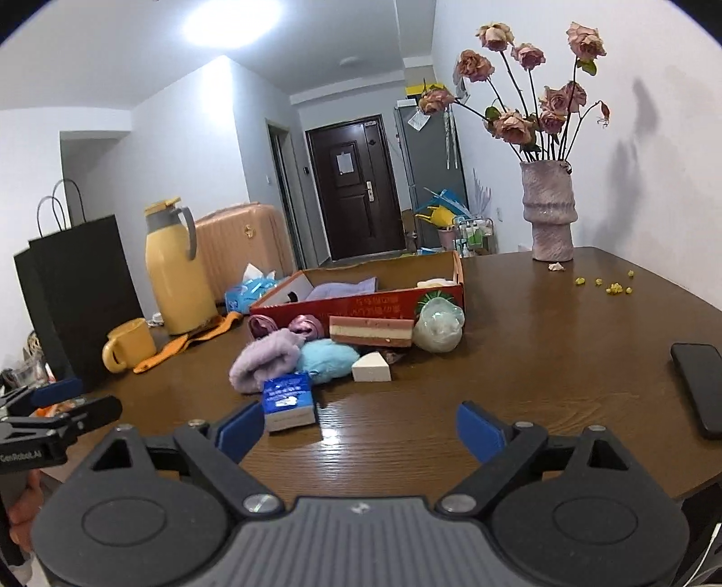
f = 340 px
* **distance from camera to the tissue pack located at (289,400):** 33 centimetres
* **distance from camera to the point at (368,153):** 451 centimetres
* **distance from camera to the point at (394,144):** 437 centimetres
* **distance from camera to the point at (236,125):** 259 centimetres
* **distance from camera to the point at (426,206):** 298 centimetres
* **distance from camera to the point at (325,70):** 334 centimetres
